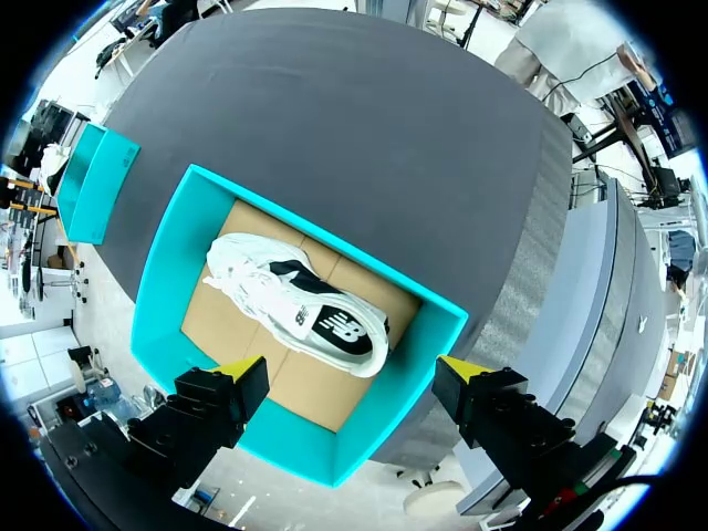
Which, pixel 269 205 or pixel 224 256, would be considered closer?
pixel 269 205

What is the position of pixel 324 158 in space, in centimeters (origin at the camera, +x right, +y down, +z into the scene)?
(-4.7, -18.9, 36.1)

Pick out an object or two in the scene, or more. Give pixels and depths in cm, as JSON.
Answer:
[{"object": "shoe", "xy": [304, 311], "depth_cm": 26.1}]

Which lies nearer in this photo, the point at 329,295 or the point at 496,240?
the point at 329,295

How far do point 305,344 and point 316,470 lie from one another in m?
0.195

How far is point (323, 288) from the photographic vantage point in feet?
0.918

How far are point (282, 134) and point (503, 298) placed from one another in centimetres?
50.1

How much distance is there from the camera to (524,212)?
35.7cm

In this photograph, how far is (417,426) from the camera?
0.356 m

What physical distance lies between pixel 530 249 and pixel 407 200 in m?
0.268

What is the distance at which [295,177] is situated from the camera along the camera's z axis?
0.361 m

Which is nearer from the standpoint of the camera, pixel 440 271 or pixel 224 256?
pixel 224 256

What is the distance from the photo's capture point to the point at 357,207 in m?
0.360

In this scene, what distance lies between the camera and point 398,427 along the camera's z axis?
356 mm

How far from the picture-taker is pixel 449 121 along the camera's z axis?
14.16 inches

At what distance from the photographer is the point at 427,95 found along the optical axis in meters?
0.360

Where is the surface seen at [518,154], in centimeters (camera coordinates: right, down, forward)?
(35.3, -24.9, 35.8)

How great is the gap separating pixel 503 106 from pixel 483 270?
0.407 m
